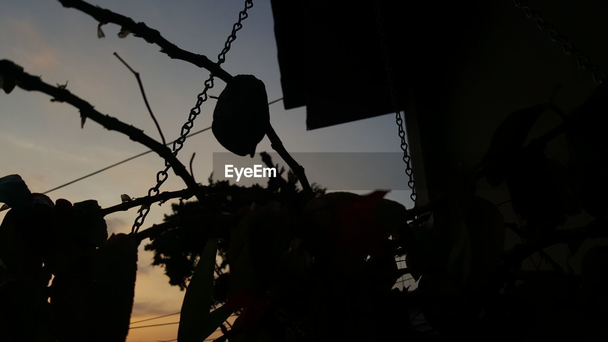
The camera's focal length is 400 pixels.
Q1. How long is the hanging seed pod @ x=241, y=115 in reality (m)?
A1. 0.079 m.

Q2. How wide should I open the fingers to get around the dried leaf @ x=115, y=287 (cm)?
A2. 2.8 cm.

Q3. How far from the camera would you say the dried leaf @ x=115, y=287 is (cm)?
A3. 28.5 cm.

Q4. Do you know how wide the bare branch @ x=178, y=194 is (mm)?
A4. 7 mm.

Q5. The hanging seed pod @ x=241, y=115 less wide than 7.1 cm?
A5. Yes.

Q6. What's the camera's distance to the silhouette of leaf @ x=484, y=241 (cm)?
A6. 32.5 cm.

